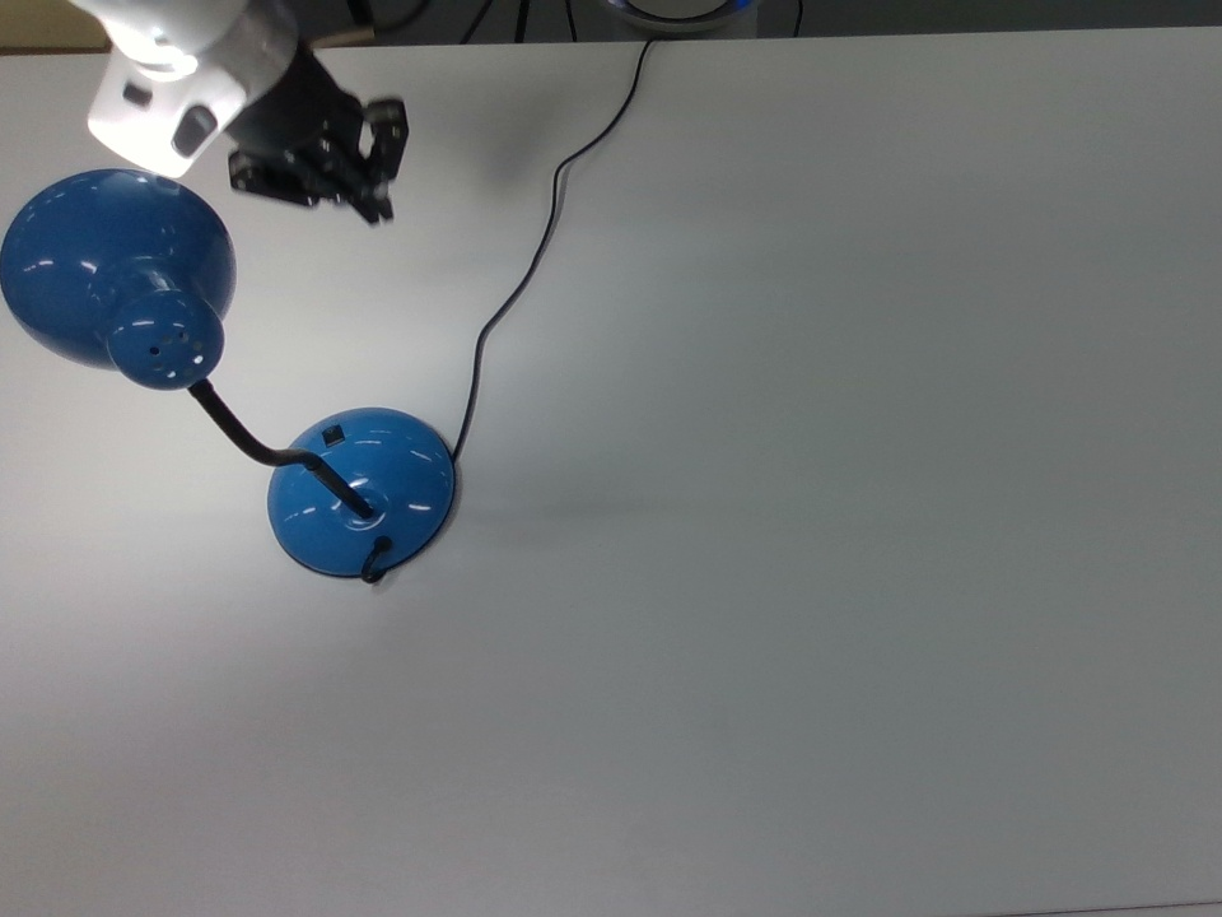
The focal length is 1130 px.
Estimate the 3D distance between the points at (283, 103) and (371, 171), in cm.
11.4
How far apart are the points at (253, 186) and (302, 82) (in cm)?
11.5
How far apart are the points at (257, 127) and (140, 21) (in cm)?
10.0
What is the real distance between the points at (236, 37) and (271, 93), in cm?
5.2
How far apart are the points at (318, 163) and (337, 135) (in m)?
0.031
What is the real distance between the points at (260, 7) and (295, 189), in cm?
17.2
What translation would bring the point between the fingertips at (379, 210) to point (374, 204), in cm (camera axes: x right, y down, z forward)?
0.5, 0.1, -2.5
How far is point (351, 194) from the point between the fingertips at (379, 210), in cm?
3.7
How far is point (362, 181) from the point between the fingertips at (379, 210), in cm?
5.4
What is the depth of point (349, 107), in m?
0.729
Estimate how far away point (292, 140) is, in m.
0.701
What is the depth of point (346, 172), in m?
0.769
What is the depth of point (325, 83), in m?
0.705
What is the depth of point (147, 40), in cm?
60.1
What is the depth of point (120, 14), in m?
0.584
